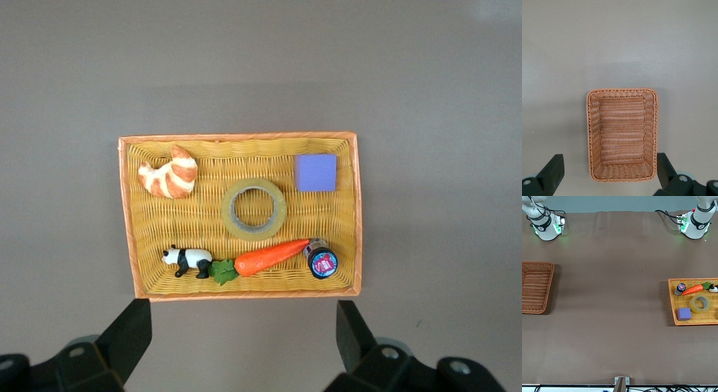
The camera is separated from the surface at column 346, row 335 by 0.133 metres.
The z-distance from the camera to the tray near column 204, row 224 is 0.595 metres.
In this image, the depth of the surface at column 32, row 253 is roughly 0.596 metres.
Relative to the camera, the surface at column 403, row 18 sits at a depth of 0.564 metres.
